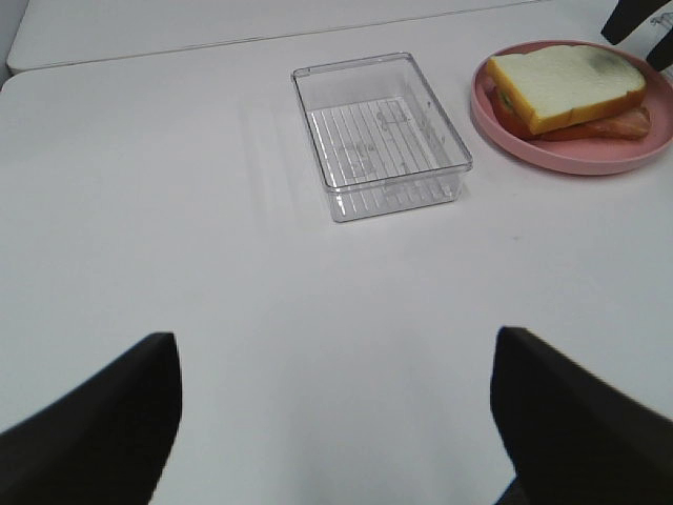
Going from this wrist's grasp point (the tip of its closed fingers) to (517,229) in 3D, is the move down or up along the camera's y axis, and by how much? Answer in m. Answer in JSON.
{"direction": "up", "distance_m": 0.031}

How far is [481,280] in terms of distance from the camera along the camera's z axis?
43.0 cm

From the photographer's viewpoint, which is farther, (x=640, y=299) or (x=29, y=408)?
(x=640, y=299)

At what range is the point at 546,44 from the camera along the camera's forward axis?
0.607 meters

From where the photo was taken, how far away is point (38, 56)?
67.3 centimetres

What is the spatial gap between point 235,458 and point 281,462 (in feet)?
0.101

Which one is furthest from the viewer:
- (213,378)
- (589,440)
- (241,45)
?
(241,45)

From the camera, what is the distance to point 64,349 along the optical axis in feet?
1.301

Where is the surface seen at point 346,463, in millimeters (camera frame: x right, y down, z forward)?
(8, 151, 337)

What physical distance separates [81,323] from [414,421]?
26.6cm

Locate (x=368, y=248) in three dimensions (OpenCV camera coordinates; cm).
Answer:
(3.0, 1.7, 45.4)

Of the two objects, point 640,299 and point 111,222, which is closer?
point 640,299

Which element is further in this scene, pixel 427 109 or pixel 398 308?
pixel 427 109

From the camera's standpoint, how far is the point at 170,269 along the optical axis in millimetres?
444

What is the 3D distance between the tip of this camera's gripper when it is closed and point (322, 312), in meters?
0.294

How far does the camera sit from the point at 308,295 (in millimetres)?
424

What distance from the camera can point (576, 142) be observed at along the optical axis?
0.533 m

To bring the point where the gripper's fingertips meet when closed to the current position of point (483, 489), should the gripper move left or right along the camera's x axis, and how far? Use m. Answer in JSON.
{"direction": "right", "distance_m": 0.092}

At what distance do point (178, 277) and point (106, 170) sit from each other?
16.5 cm

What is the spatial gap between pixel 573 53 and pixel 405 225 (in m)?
0.280

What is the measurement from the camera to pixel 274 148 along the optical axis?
545 millimetres

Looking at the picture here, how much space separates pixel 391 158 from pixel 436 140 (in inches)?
1.90

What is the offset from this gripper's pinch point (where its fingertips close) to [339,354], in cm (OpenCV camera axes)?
(0.3, 6.1, 26.7)

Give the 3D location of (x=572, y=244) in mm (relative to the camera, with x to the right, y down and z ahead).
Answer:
(206, 13, 452)

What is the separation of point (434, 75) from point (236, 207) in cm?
30.2

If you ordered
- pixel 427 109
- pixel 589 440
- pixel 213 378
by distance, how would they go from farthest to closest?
1. pixel 427 109
2. pixel 213 378
3. pixel 589 440

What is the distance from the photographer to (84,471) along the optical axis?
0.252 feet
